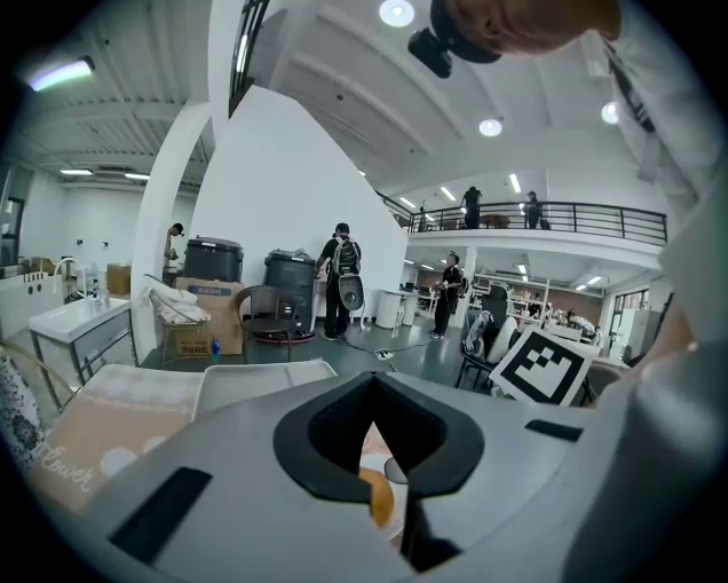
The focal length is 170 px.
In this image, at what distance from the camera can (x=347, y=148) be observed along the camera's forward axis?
214.78 inches

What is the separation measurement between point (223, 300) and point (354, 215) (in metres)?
2.371

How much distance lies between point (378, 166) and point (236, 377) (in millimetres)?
8107

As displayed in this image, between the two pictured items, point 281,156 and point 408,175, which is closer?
point 281,156

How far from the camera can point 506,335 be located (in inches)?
40.94

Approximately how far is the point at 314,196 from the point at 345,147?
506.8cm

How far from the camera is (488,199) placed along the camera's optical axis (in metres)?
5.871

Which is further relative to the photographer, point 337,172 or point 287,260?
point 337,172

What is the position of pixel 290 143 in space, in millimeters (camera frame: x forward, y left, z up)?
(1932, 1079, 2133)

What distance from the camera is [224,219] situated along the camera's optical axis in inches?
67.07

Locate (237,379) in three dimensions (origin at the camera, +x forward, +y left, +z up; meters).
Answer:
(0.313, 0.282, -0.197)

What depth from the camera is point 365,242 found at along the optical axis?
122.75 inches

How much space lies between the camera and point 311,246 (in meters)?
2.506

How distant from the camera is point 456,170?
4878 mm

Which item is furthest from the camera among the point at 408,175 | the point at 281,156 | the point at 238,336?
the point at 408,175

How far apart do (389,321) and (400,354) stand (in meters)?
1.097

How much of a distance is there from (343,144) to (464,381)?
7.703 m

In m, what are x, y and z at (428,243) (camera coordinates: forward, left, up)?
(5.315, -2.107, 1.575)

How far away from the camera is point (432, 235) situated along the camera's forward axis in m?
5.135

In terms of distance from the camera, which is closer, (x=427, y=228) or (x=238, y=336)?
(x=238, y=336)

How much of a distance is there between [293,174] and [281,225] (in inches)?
30.22

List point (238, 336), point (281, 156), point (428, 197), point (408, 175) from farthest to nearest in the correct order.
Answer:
1. point (428, 197)
2. point (408, 175)
3. point (281, 156)
4. point (238, 336)

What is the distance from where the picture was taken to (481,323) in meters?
1.268
